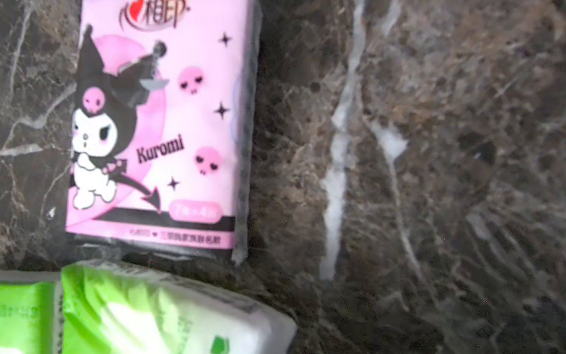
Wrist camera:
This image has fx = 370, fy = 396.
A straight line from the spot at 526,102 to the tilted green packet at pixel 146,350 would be eleven centimetres long.
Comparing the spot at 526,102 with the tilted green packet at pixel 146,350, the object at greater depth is the spot at 526,102.
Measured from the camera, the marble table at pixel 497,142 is eleven centimetres away.
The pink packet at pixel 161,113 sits ten centimetres from the camera.
